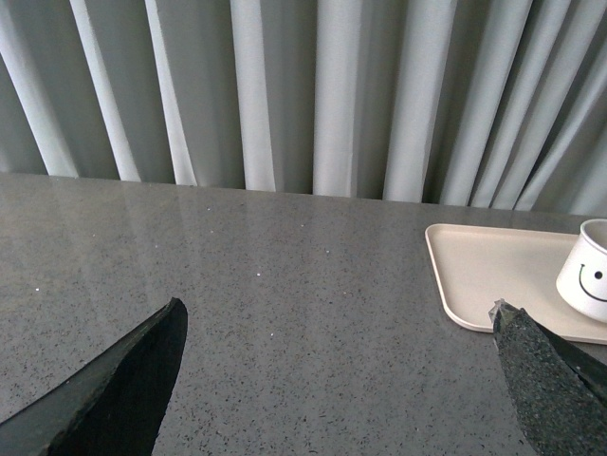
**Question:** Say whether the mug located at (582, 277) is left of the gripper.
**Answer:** Nope

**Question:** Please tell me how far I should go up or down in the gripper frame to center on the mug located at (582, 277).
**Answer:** Down by 18.2 centimeters

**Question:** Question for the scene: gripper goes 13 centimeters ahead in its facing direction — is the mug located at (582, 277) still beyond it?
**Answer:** Yep

